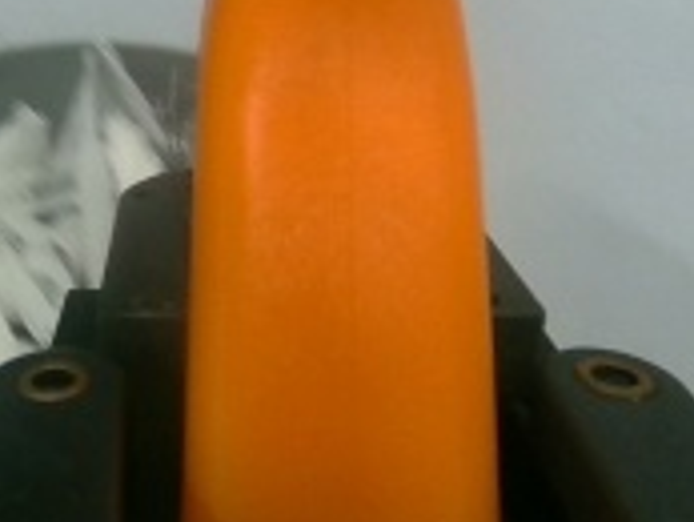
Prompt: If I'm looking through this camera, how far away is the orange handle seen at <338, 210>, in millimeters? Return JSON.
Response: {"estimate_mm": 73}

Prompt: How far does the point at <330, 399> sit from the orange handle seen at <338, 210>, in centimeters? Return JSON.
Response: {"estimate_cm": 1.5}

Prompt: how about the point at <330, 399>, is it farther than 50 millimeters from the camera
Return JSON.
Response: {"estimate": true}

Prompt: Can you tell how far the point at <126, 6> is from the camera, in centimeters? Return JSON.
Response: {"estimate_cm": 26.1}

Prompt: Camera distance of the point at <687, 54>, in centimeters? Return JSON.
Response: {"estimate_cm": 22.9}

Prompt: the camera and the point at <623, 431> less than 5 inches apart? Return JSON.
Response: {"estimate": true}

